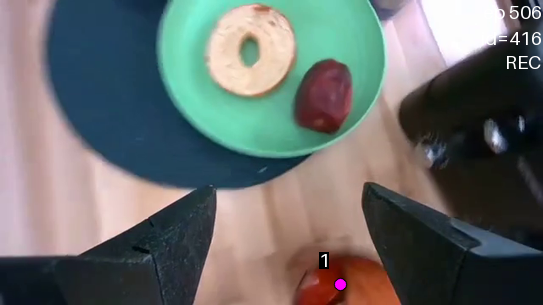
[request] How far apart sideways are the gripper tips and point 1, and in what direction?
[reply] Right: 6.2 centimeters
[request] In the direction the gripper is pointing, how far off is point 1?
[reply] About 13.1 centimeters
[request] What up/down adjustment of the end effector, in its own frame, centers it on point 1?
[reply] Down: 18.3 centimeters
